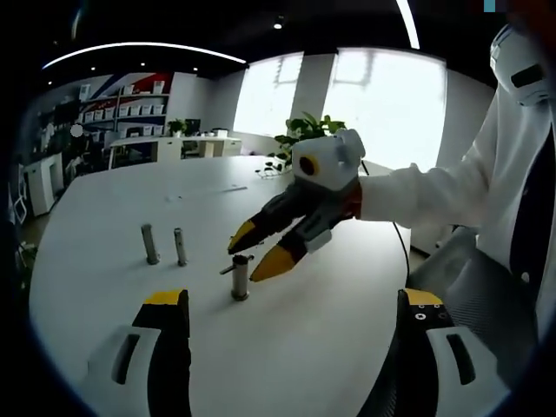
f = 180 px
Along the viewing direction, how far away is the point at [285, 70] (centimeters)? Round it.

278 centimeters

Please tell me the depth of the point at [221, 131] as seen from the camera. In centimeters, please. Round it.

337 centimeters

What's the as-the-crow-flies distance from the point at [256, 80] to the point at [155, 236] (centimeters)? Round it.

421 centimeters

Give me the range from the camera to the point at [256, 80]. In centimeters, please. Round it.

326 centimeters

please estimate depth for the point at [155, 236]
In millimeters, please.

292 millimeters

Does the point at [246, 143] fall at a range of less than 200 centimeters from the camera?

No

